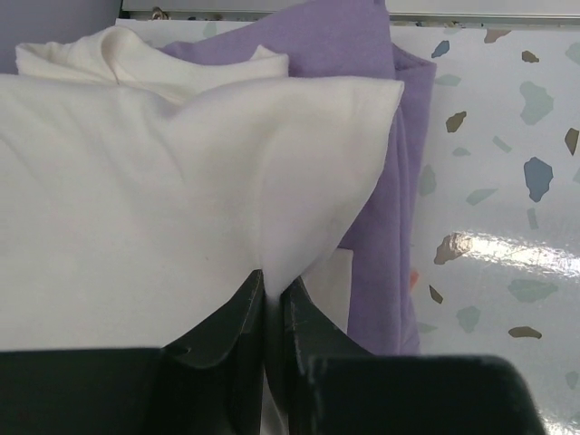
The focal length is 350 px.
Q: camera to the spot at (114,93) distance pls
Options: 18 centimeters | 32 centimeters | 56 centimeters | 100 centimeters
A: 18 centimeters
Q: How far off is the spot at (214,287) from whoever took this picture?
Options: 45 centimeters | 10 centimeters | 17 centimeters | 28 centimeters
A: 17 centimeters
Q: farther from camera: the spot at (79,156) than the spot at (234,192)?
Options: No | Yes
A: Yes
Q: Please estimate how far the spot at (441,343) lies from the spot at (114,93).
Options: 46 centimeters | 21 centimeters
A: 21 centimeters
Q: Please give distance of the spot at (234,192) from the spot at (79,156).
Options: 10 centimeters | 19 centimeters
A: 10 centimeters
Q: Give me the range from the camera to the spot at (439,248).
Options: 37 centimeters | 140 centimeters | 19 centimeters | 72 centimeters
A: 19 centimeters
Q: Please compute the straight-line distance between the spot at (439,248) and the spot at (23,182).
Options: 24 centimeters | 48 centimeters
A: 24 centimeters
